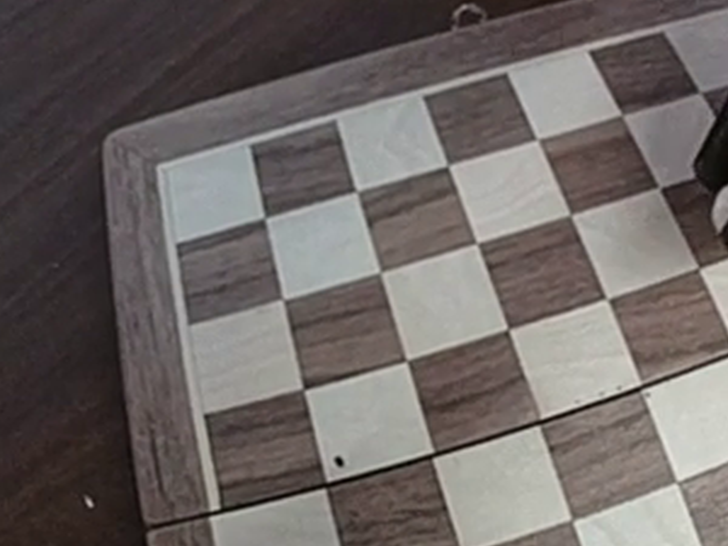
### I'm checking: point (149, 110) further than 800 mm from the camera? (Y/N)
N.

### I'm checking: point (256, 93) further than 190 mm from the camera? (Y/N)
Y.

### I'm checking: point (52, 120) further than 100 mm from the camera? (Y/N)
Y.

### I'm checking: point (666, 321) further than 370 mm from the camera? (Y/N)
N.

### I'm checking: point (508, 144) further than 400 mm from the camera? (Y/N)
N.

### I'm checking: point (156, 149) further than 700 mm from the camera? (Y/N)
N.

